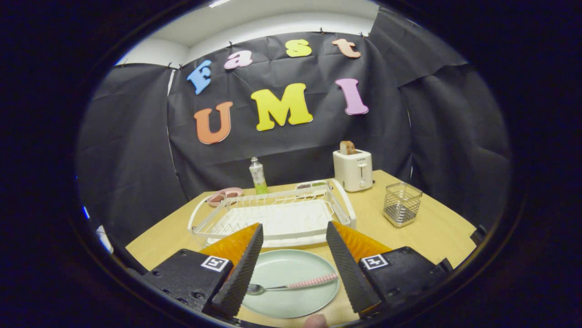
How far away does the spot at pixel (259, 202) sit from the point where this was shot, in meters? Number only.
0.625
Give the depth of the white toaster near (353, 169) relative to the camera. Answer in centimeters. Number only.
54.8
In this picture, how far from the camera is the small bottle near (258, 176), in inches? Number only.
24.8
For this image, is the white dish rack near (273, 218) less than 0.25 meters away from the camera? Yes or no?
no
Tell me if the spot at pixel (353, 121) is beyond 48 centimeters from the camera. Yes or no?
yes
